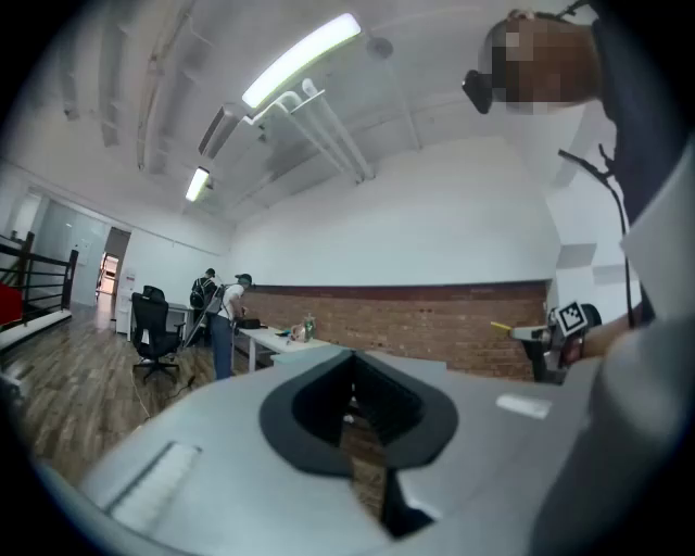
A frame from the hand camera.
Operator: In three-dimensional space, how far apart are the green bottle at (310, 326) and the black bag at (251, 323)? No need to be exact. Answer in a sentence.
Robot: It comes to 0.87 m.
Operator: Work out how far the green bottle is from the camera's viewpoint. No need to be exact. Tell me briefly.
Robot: 1.88 m from the camera.
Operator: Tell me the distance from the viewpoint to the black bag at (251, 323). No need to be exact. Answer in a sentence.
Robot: The camera is 2.00 m from the black bag at (251, 323).
